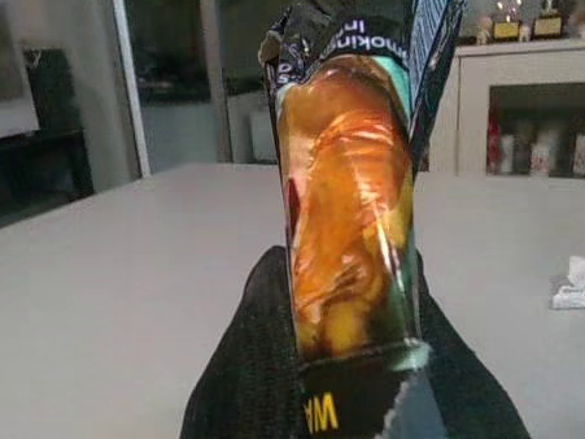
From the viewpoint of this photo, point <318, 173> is 64 millimeters away.
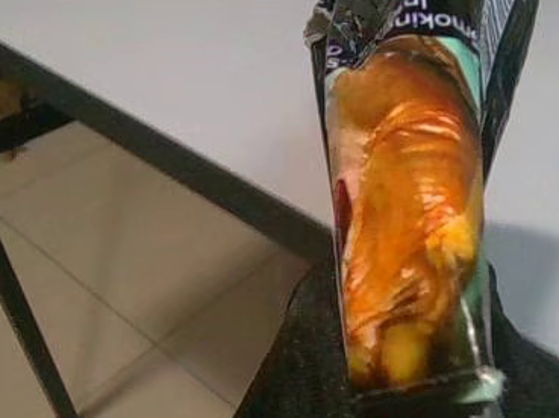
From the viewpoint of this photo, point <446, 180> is 61 millimeters away.
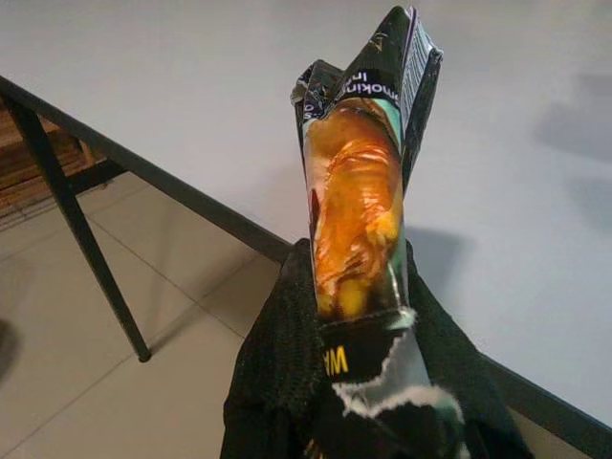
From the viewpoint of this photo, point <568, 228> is 174 millimeters away.
